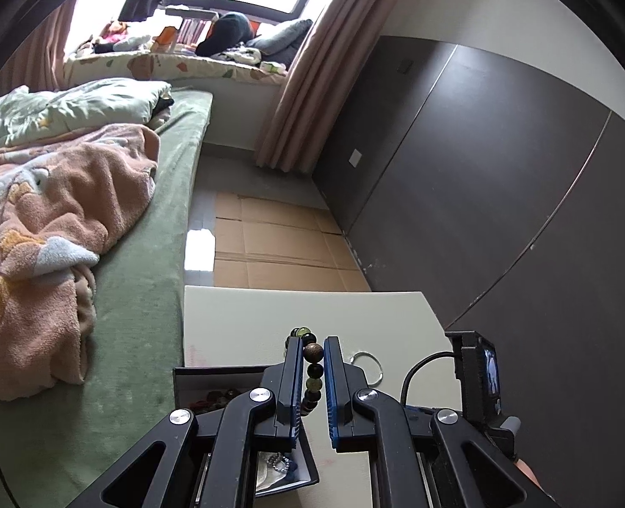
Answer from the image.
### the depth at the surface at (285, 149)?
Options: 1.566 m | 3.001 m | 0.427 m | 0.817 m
1.566 m

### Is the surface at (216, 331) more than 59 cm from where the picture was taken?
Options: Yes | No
No

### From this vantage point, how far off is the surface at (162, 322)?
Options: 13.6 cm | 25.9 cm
25.9 cm

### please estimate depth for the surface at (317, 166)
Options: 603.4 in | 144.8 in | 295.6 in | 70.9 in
70.9 in

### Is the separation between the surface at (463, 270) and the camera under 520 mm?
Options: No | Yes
No

